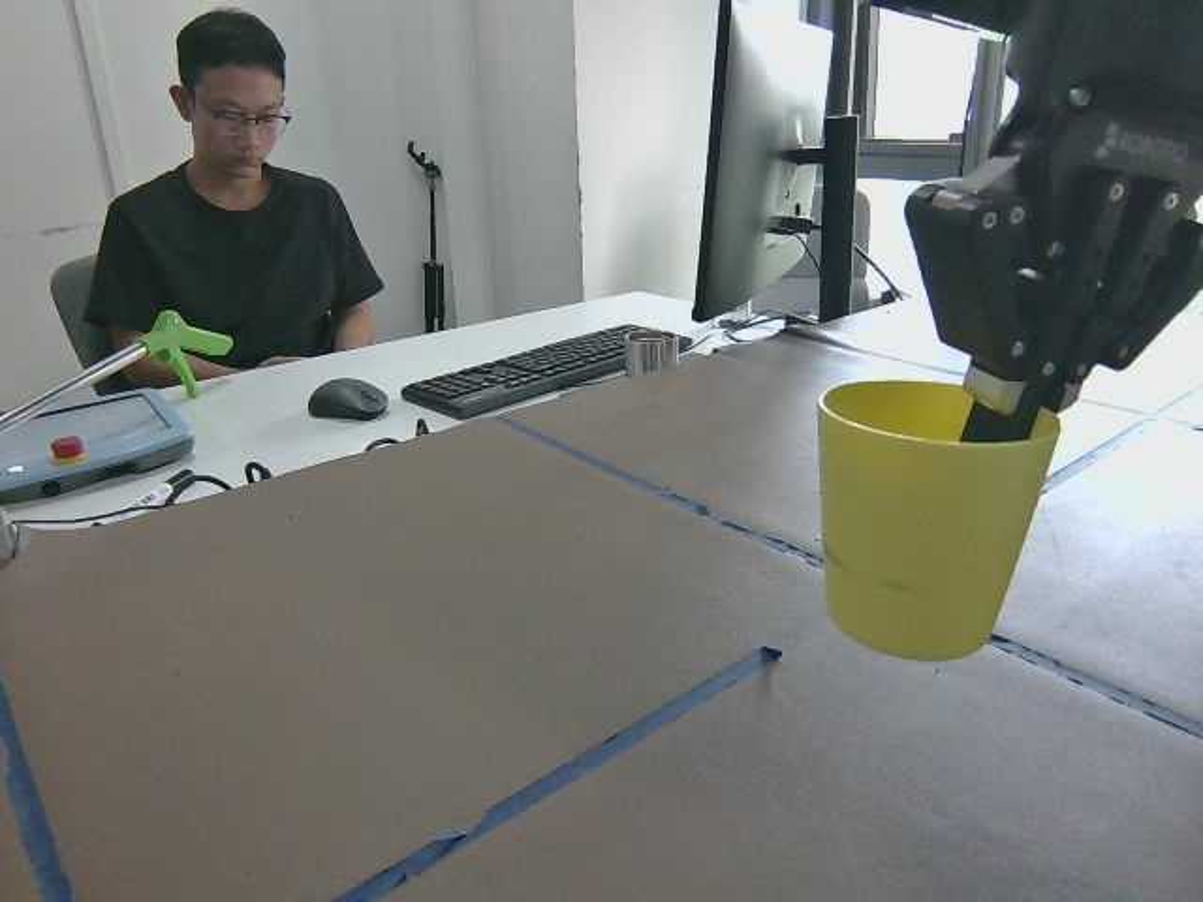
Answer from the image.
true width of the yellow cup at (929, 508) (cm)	7
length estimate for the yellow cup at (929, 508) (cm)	10
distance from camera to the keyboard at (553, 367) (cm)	120
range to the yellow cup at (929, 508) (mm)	301
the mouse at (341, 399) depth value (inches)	43
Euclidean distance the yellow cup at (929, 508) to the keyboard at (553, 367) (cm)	93
